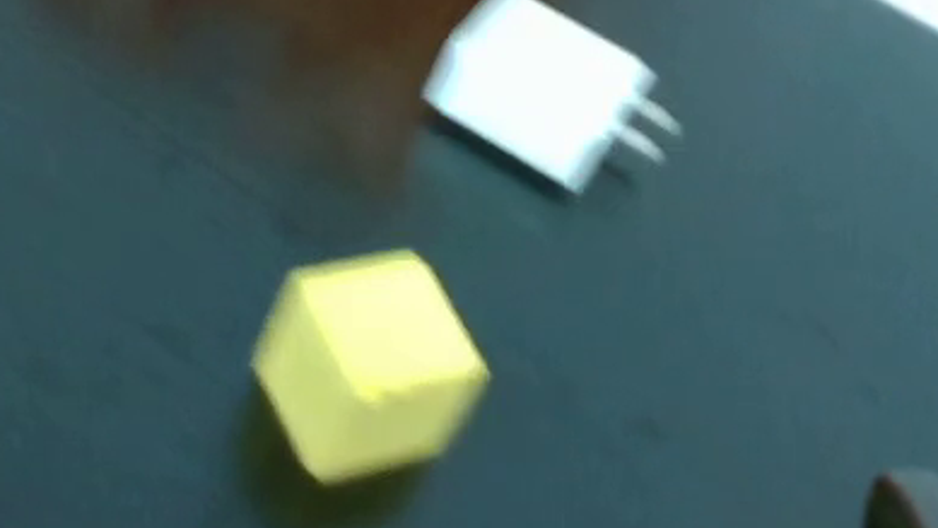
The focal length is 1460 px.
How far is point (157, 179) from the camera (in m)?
0.396
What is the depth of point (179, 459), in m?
0.335
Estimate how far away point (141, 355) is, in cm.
35.2
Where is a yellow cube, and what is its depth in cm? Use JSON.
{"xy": [372, 372], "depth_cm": 32.4}
